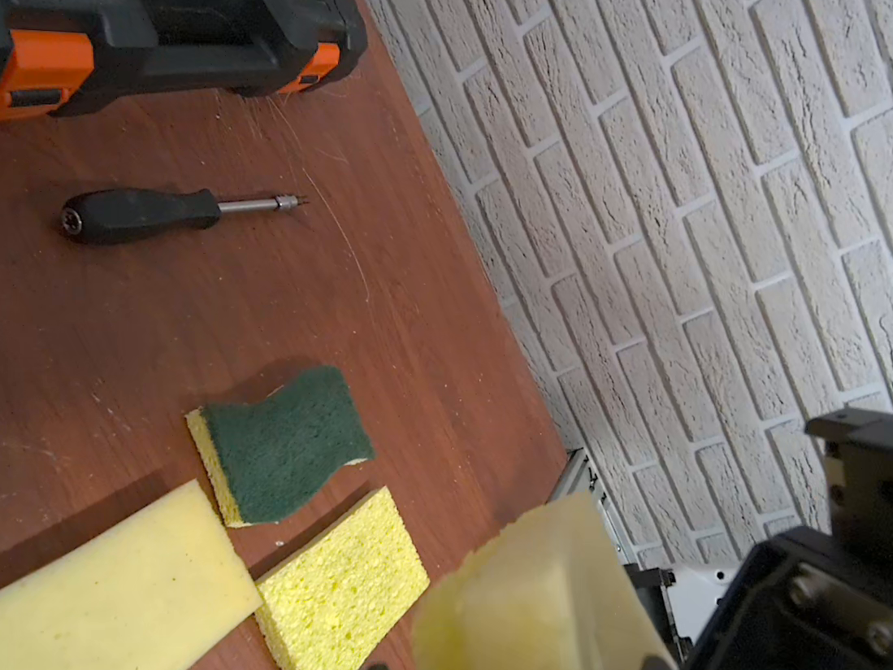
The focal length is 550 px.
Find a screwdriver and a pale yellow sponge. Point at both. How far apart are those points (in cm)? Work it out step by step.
Screwdriver: at (107, 216), depth ~ 28.1 cm
Pale yellow sponge: at (340, 592), depth ~ 33.3 cm
Gap in the image plane ~ 22.5 cm
Depth gap = 33.3 - 28.1 = 5.2 cm
Total distance = sqrt(gap in the image plane**2 + depth gap**2) = sqrt(22.5**2 + 5.2**2) = 23.1 cm
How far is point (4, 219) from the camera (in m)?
0.259
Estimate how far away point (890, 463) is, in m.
0.120
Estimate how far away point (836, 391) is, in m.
0.638
